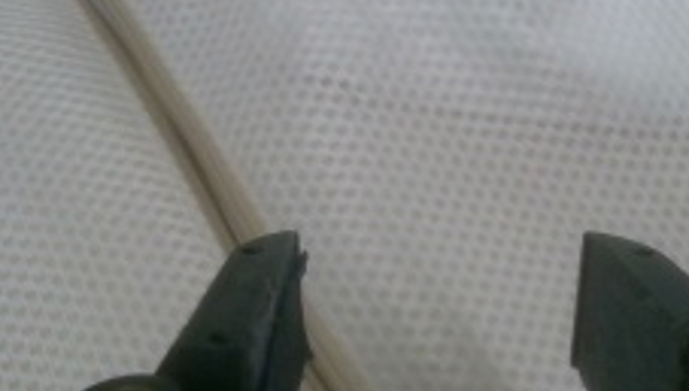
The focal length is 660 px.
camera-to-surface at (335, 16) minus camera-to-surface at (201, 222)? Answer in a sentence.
Along the viewing axis, the surface at (335, 16) lies beyond the surface at (201, 222) by 3.0 cm.
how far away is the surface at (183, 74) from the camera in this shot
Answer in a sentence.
The surface at (183, 74) appears at a camera distance of 19.7 cm.
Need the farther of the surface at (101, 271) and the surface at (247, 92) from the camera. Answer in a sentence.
Checking the surface at (101, 271) against the surface at (247, 92), the farther from the camera turns out to be the surface at (247, 92).
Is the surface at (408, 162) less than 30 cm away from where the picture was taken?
yep
